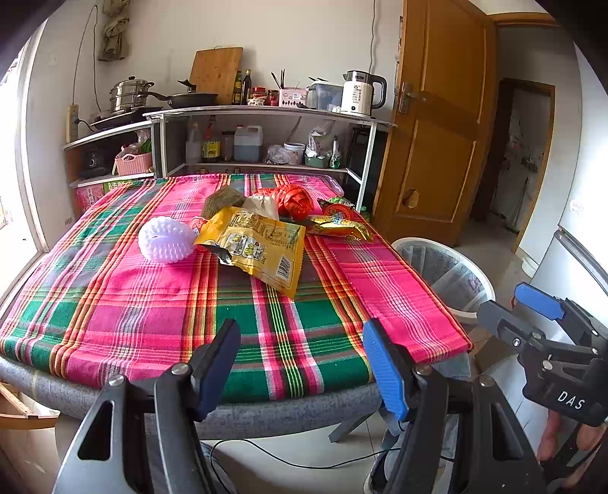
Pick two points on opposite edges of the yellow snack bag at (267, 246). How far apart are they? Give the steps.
Physical span ≈ 11.7 cm
Endpoints: (212, 217), (301, 264)
Span in pixels = √((301 − 212)² + (264 − 217)²) = 101 px
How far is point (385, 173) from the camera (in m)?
1.150
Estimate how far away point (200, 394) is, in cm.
6.3
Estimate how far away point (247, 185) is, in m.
0.515
